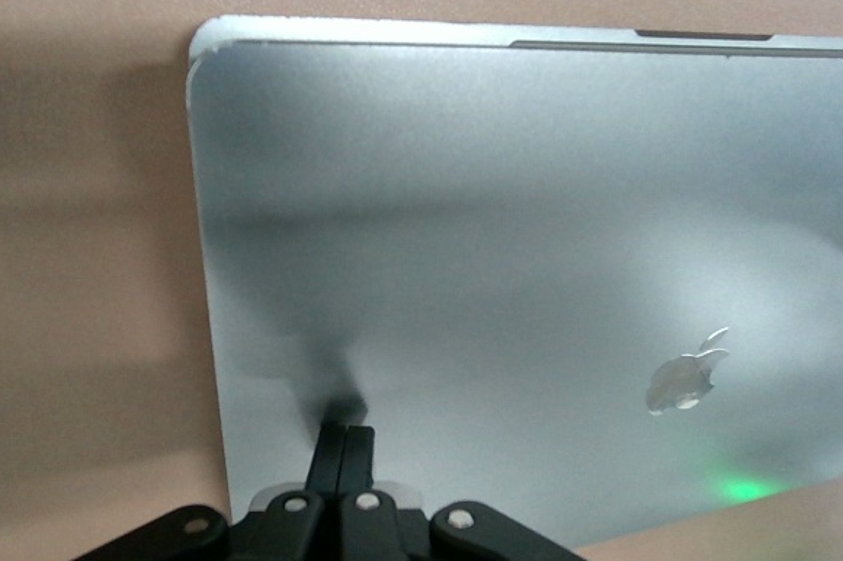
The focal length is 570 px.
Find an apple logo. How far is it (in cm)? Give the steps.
Pixel: (682, 381)
Edge pixels: (646, 404), (727, 355)
Apparent span = √((727 - 646)² + (404 - 355)²) = 95 px
True span ≈ 3.9 cm
Distance = focal length × true span / apparent span = 570 × 3.9 / 95 = 23.4 cm
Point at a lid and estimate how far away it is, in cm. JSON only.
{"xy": [494, 256], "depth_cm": 17.4}
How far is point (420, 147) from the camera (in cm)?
15.4
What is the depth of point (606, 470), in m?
0.233
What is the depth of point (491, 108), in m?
0.156
